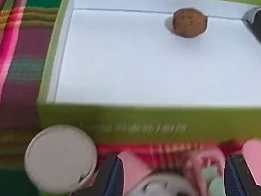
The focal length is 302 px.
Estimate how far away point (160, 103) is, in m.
0.201
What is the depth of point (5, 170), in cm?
14.7
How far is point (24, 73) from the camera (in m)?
0.198
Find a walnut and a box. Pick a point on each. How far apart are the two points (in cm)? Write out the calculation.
Walnut: at (189, 22), depth ≈ 24.2 cm
Box: at (198, 127), depth ≈ 16.9 cm
Gap across the image ≈ 7.5 cm
Depth gap = 24.2 - 16.9 = 7.3 cm
Straight-line distance = sqrt(gap across the image^2 + depth gap^2) = sqrt(7.5^2 + 7.3^2) = 10.5 cm
